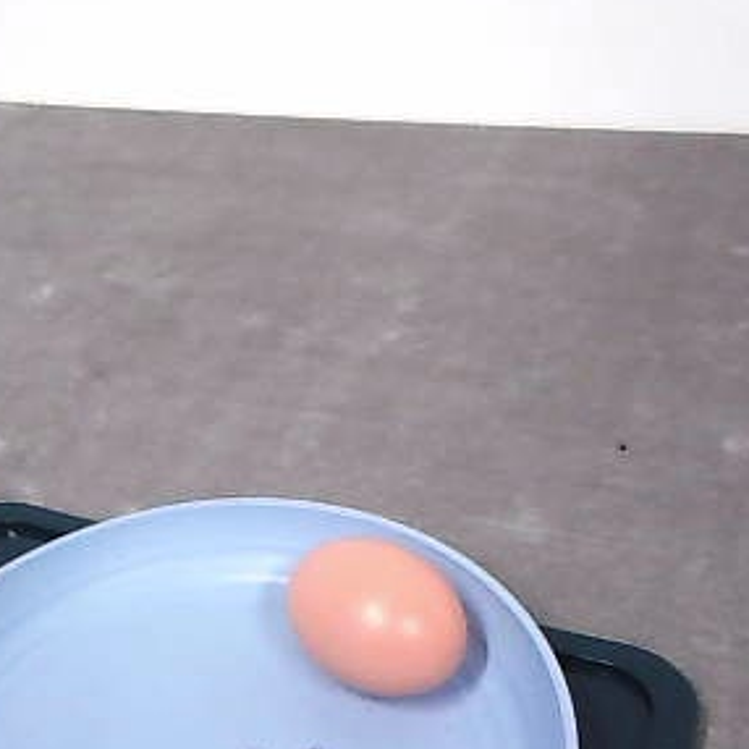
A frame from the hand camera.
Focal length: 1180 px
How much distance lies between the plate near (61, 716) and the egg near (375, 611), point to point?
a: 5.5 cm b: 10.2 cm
b: 10.2 cm
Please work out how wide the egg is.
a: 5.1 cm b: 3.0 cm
a: 5.1 cm
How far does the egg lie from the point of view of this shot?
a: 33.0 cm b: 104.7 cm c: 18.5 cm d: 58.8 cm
a: 33.0 cm
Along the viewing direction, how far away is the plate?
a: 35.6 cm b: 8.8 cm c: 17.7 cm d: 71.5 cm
a: 35.6 cm
